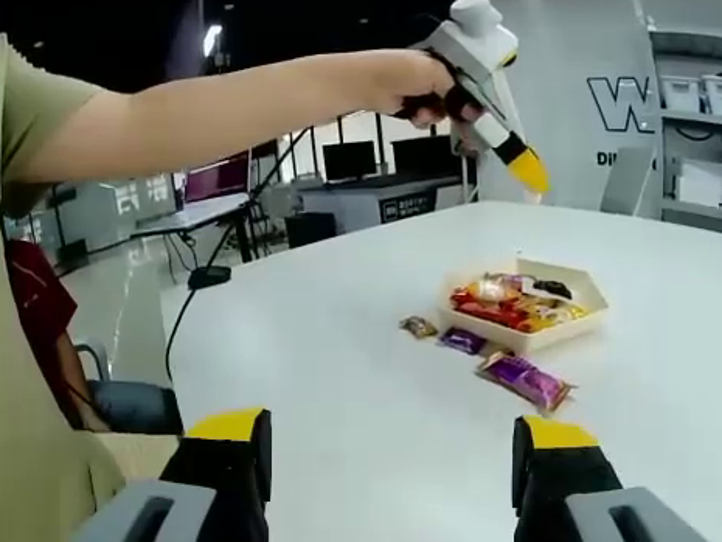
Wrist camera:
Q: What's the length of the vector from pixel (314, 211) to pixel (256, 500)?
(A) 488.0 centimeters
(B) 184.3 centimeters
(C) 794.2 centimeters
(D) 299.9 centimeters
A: (D)
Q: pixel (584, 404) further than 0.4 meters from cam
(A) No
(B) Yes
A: (A)
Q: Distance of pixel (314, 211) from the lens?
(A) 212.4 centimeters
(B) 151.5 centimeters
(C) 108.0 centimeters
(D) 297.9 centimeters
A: (D)
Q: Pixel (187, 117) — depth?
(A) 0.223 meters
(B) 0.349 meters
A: (A)
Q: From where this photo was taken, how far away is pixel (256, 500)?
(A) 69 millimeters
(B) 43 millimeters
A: (A)
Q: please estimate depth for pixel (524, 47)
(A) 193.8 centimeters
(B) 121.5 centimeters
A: (A)
